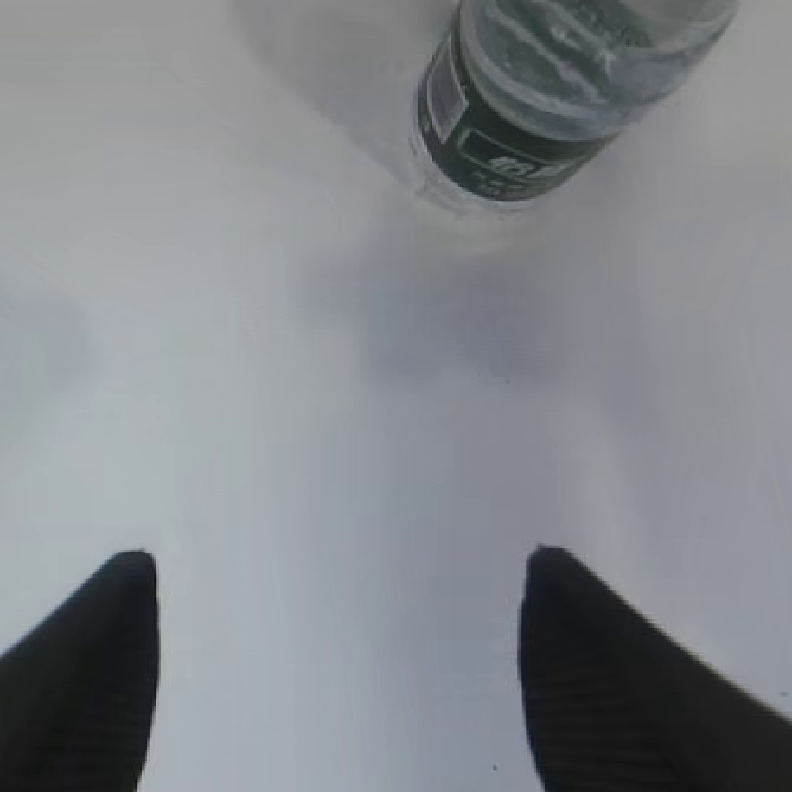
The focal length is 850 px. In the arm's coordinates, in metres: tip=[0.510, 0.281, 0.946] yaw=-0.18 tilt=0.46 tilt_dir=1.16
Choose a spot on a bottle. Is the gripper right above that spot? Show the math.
Bottle: pixel (535, 82)
Spot straight below the gripper: (278, 520)
Gap right in the image ≈ 0.052 m
Gap up in the image ≈ 0.108 m
Image right, in the arm's axes = (cos(yaw), sin(yaw)) = (cos(-0.18), sin(-0.18)) = (0.984, -0.179)
Image up, in the arm's axes = (-sin(yaw), cos(yaw)) = (0.179, 0.984)
Move = gap right × image right + gap up × image up = 0.052 × (0.984, -0.179) + 0.108 × (0.179, 0.984) = (0.070, 0.097) m
Target = tip + move = (0.510, 0.281) + (0.070, 0.097) = (0.580, 0.378) m
Length of the move = √(0.070² + 0.097²) = 0.120 m
Lined up (within 0.02 m)? 0.120 ≥ 0.02, so no
